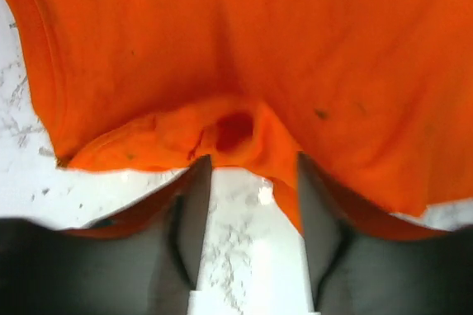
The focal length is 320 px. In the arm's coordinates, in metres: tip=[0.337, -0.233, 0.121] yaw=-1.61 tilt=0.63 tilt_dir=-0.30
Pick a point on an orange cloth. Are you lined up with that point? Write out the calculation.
Orange cloth: at (248, 44)
Spot straight below the gripper: (232, 117)
Gap right in the picture ≈ 0.016 m
Gap up in the picture ≈ 0.050 m
Picture right, in the arm's axes = (cos(yaw), sin(yaw)) = (cos(-1.61), sin(-1.61)) = (-0.039, -0.999)
Picture up, in the arm's axes = (-sin(yaw), cos(yaw)) = (0.999, -0.039)
Move = gap right · picture right + gap up · picture up = 0.016 · (-0.039, -0.999) + 0.050 · (0.999, -0.039) = (0.049, -0.018) m
Goal = tip + move = (0.337, -0.233) + (0.049, -0.018) = (0.386, -0.251) m
Length of the move = √(0.049² + (-0.018)²) = 0.052 m
Lined up (within 0.02 m)? 0.052 ≥ 0.02, so no
